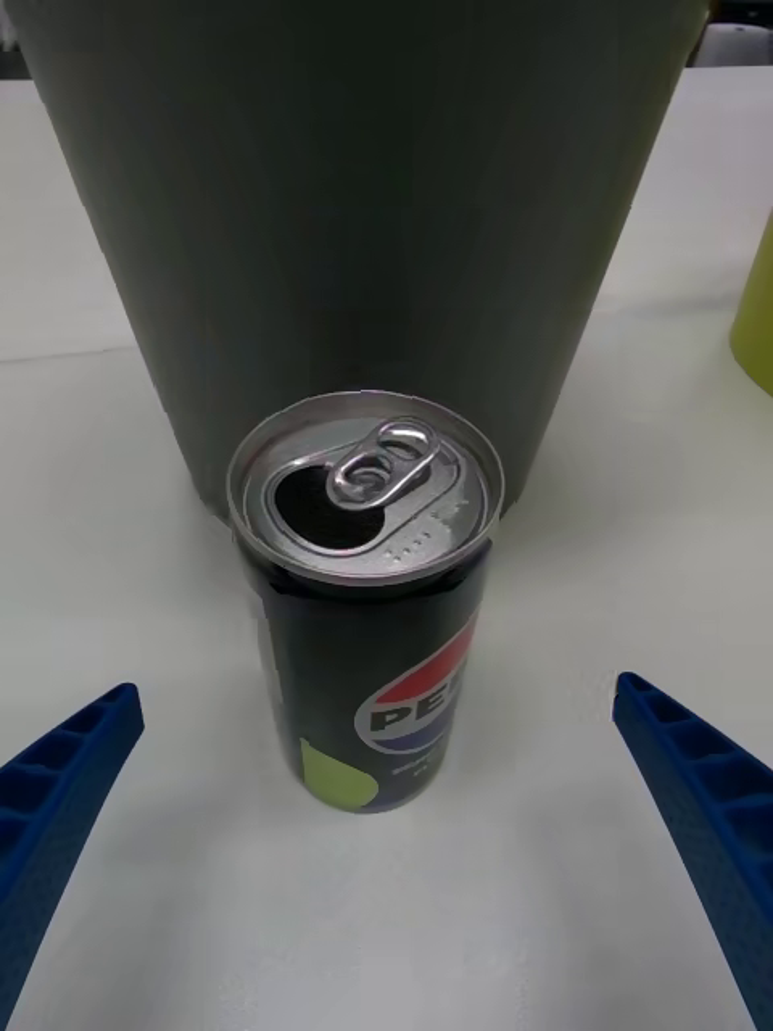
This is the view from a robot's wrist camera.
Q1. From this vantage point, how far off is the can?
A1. Its depth is about 0.111 m.

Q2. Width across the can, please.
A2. I'd put it at 0.046 m.

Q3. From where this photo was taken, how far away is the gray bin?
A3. Somewhere near 0.141 m.

